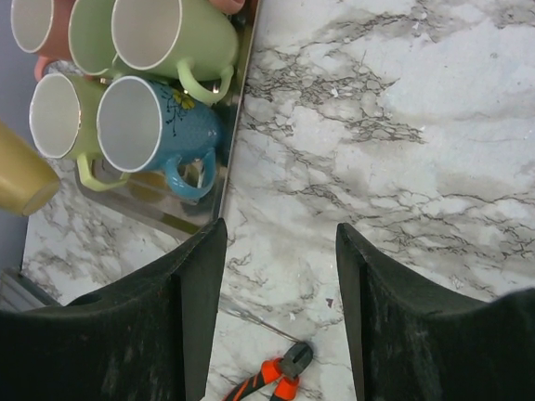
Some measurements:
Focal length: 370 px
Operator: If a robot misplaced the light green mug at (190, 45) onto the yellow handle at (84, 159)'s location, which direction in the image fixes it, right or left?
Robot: right
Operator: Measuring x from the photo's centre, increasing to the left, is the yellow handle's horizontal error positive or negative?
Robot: positive
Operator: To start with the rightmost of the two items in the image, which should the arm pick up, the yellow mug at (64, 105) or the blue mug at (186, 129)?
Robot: the blue mug
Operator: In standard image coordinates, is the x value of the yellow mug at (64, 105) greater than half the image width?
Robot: no
